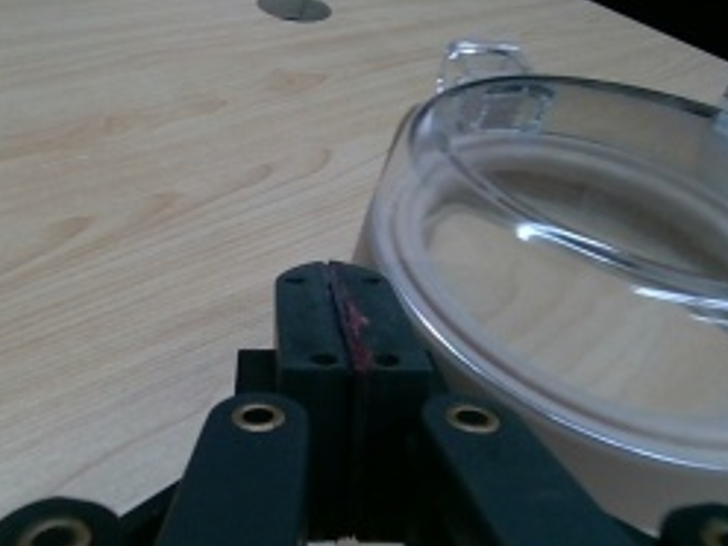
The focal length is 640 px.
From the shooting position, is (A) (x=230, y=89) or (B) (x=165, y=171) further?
(A) (x=230, y=89)

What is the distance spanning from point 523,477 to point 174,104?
27.7cm

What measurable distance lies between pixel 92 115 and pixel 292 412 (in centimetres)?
25.2

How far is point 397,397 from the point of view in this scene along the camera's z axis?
0.263ft

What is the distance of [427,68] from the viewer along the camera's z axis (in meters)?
0.385

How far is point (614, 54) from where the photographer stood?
1.511 ft

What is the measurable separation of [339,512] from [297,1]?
0.409m

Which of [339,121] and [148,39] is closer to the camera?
[339,121]

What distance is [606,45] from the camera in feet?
1.543

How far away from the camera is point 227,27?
37.6 centimetres

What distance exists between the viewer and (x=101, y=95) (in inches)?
11.48

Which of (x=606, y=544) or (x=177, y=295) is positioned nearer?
(x=606, y=544)

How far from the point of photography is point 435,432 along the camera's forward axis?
0.072 meters

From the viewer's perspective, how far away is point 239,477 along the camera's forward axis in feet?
0.201

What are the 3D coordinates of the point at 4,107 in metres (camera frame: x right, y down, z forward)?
(-0.163, -0.076, 0.268)

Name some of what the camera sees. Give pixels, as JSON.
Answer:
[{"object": "cup", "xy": [638, 268]}]

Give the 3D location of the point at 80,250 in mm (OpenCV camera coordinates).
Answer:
(-101, -8, 215)

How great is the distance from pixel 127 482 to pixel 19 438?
0.033 m
